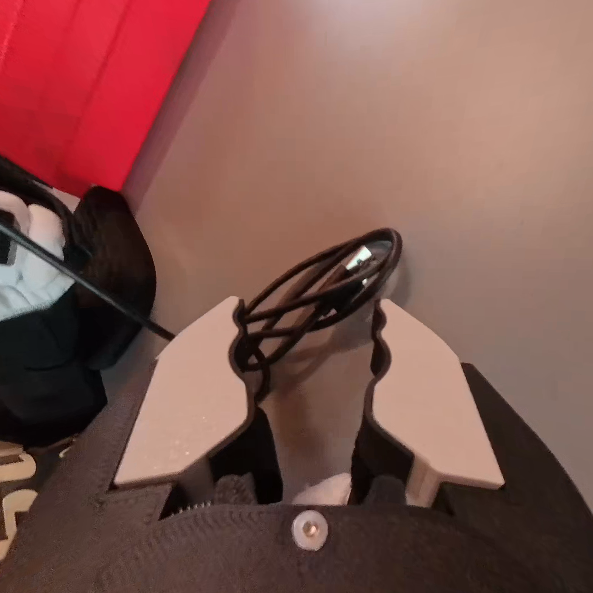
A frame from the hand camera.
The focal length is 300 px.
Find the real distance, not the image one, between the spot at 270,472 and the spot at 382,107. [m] 0.204 m
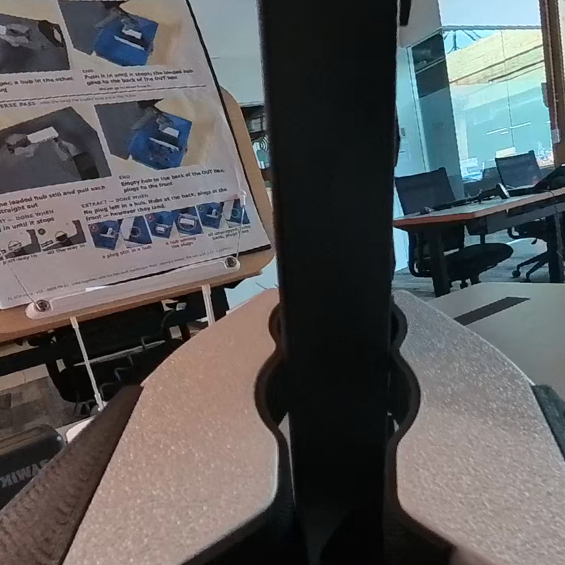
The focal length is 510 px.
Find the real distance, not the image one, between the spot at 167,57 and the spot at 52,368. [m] 1.788 m
